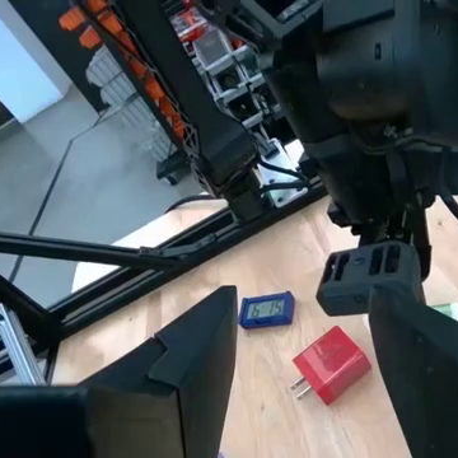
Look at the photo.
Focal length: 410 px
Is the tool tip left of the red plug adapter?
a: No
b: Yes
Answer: b
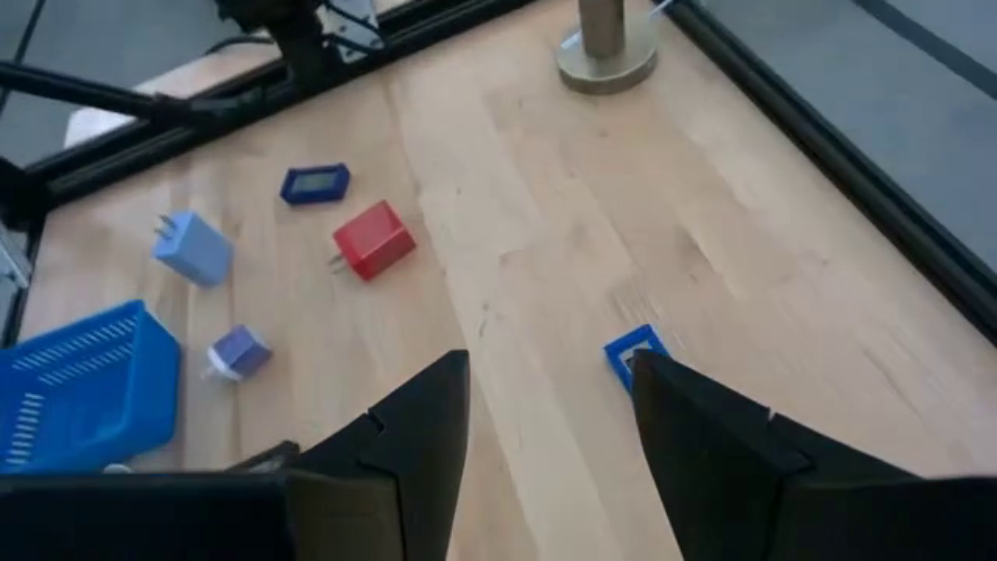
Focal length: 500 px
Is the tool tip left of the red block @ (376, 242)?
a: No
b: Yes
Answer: a
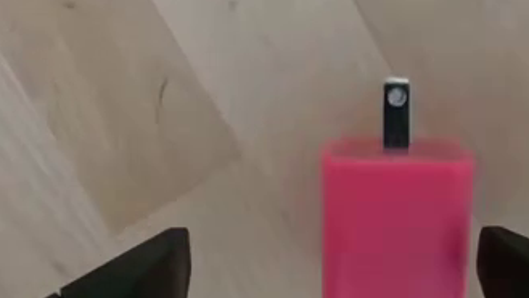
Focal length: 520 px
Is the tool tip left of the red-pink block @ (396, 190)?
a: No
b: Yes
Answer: b
